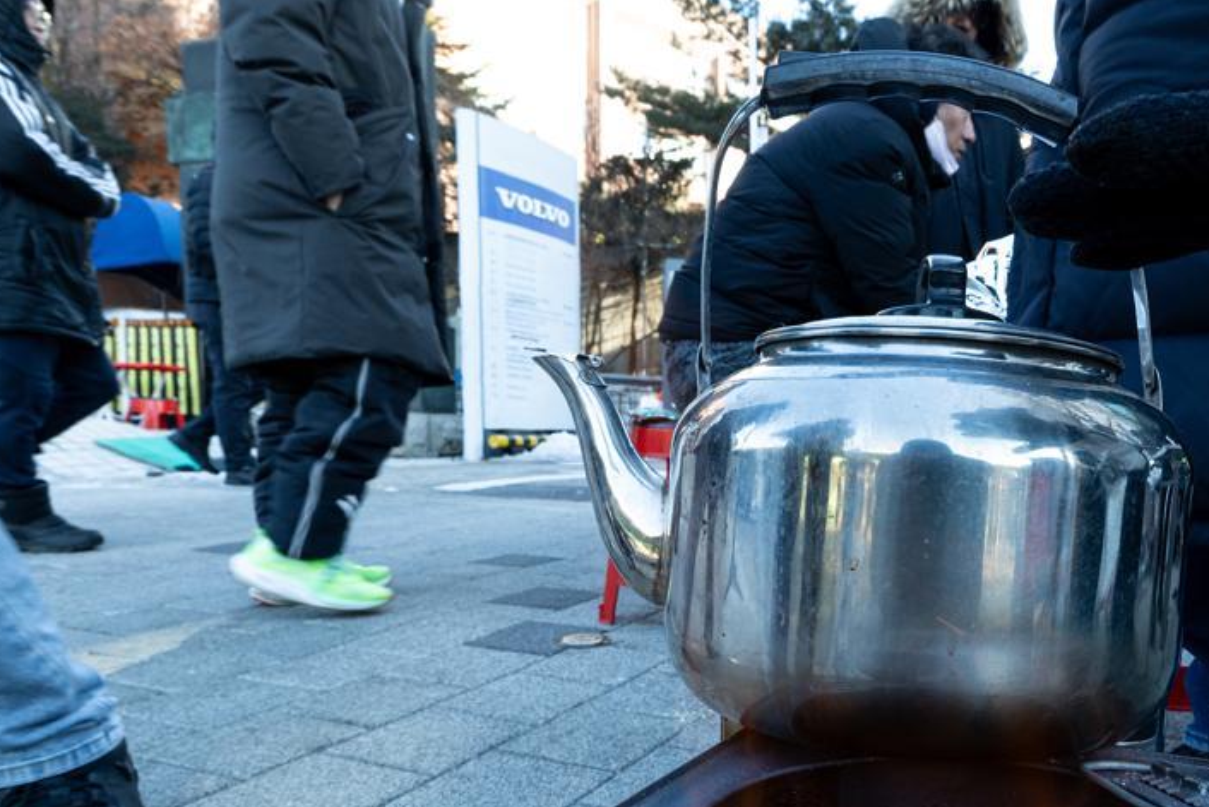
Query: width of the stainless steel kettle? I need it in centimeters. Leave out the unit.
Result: 25.5
